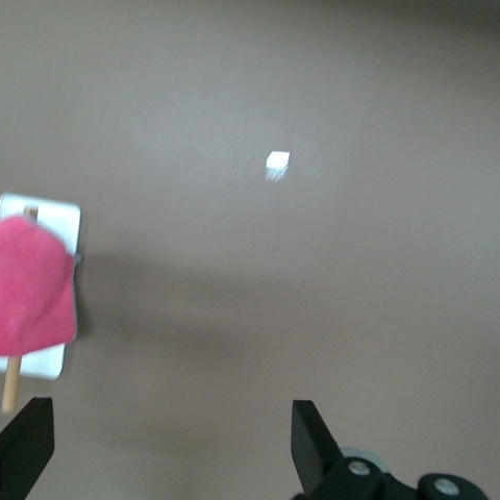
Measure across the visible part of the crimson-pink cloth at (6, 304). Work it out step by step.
Physical size ≈ 14.7 cm
Edge pixels: (3, 219), (9, 356)
Size in pixels = √((9 - 3)² + (356 - 219)²) = 137 px
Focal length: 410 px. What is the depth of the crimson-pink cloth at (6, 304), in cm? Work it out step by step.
Depth = focal length × physical size / size in pixels = 410 × 14.7 / 137 = 44.0 cm
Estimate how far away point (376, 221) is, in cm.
54.8
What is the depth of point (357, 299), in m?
0.56
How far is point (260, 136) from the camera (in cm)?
52.6
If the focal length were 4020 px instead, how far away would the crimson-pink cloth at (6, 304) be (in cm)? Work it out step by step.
Depth = focal length × physical size / size in pixels = 4020 × 14.7 / 137 = 431.3 cm
